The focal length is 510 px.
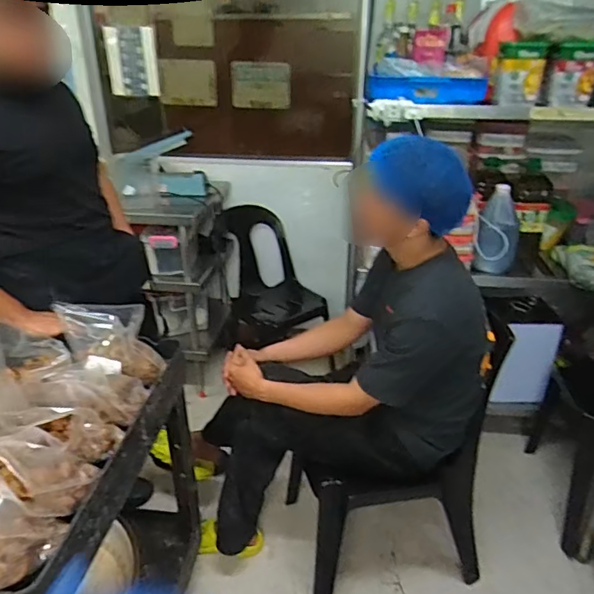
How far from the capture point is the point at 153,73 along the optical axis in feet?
7.838

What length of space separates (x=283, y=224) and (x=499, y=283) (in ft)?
3.589

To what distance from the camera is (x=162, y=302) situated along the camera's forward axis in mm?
2246

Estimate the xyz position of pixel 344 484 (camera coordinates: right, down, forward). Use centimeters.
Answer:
(12.7, 50.2, 135.3)

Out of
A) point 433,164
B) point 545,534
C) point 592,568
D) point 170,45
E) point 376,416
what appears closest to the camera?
point 433,164

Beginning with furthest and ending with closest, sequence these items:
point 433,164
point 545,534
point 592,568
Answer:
point 545,534 → point 592,568 → point 433,164

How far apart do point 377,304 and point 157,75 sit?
1702 mm

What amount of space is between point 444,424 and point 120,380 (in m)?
0.792

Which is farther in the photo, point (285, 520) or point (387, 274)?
point (285, 520)

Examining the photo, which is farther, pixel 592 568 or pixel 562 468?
pixel 562 468

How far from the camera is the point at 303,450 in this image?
137.8 cm

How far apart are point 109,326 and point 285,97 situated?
1538mm

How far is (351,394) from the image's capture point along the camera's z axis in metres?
1.218

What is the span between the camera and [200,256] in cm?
230.5

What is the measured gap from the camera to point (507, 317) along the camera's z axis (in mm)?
2150

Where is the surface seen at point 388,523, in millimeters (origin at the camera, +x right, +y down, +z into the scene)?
(300, 741, 1653)

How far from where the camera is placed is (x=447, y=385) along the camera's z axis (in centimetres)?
122.8

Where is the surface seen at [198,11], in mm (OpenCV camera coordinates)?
(-437, -1269, 2254)

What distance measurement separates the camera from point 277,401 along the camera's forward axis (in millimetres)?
1321

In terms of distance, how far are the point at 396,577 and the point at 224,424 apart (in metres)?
0.758

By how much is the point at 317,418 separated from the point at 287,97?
1.555 m

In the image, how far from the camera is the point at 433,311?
44.26 inches

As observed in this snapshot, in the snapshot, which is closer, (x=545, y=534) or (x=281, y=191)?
(x=545, y=534)
